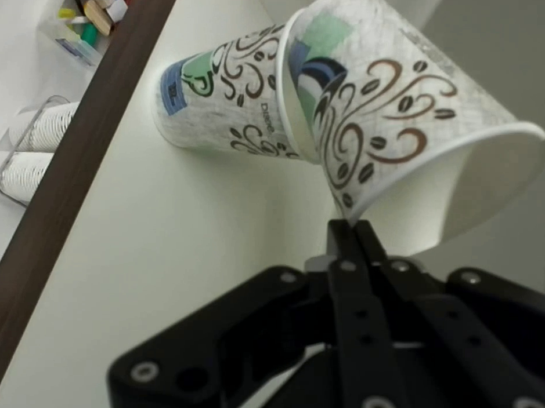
How far away does the surface at (12, 19) sit from the point where this was shot? Roughly is fine. -> Around 0.85 m.
Estimate how far from the lens the surface at (127, 139) is. Roughly is fine. -> Around 0.28 m.
What's the distance to the surface at (180, 46) from the camera position? Roughly is fine. -> Around 0.31 m.
Taking the surface at (84, 247) as the reference, how far behind it is the surface at (145, 38) in depth? Roughly is fine. -> Around 0.05 m.
Estimate depth: the surface at (136, 74). Roughly is fine. -> Around 0.29 m.
What's the distance from my viewpoint to the surface at (66, 113)? Roughly is fine. -> Around 0.76 m.
How far would I have to move to get from the surface at (127, 139) to the surface at (12, 19) in a straight line? Roughly is fine. -> Around 0.78 m.
How far off is the surface at (145, 38) from the surface at (66, 113)? Roughly is fine. -> Around 0.54 m.
